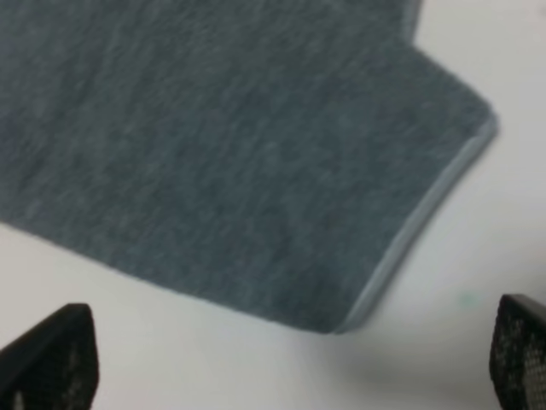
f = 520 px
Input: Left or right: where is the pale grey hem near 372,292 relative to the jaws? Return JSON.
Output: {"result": "right"}
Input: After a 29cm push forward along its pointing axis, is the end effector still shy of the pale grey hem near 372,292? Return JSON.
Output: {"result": false}
